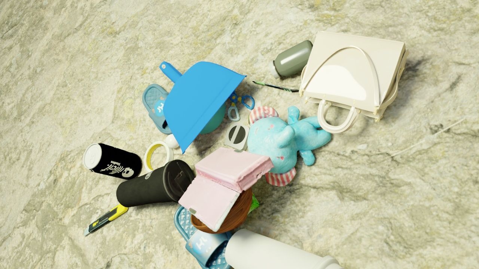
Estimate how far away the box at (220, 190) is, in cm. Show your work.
Endpoints: (254, 153), (210, 231)
True size ≈ 19.0 cm
Size in the image = √((254 - 210)² + (231 - 153)²) = 90 px
Focal length ≈ 340 px
Depth = focal length · true size / size in the image = 340 · 19.0 / 90 = 71.8 cm
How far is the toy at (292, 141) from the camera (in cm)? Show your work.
Endpoints: (266, 181), (329, 132)
True size ≈ 17.0 cm
Size in the image = √((329 - 266)² + (181 - 132)²) = 80 px
Depth = focal length · true size / size in the image = 340 · 17.0 / 80 = 72.2 cm
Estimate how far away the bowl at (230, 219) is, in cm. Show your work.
Endpoints: (191, 222), (252, 194)
True size ≈ 14.3 cm
Size in the image = √((252 - 191)² + (222 - 194)²) = 67 px
Depth = focal length · true size / size in the image = 340 · 14.3 / 67 = 72.6 cm
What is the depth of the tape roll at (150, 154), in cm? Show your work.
Endpoints: (143, 164), (172, 149)
True size ≈ 9.1 cm
Size in the image = √((172 - 143)² + (164 - 149)²) = 33 px
Depth = focal length · true size / size in the image = 340 · 9.1 / 33 = 93.8 cm
